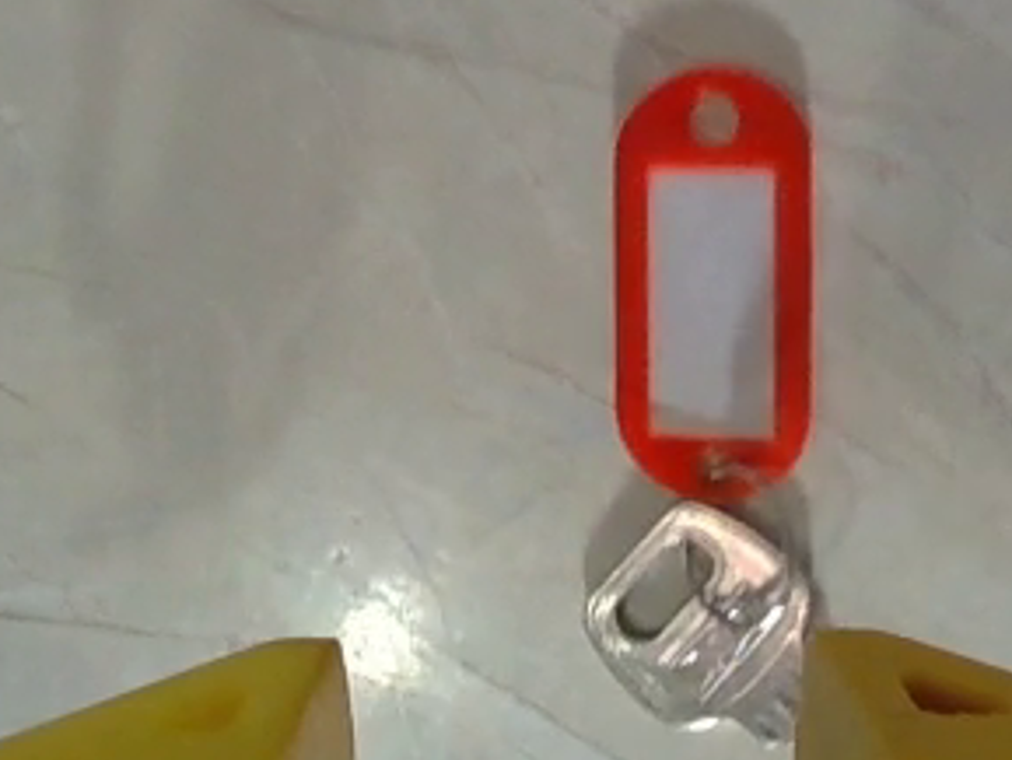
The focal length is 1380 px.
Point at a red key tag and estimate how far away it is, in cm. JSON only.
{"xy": [716, 152], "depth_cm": 15.6}
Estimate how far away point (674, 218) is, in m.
0.158
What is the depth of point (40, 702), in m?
0.186
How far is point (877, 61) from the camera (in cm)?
15.1
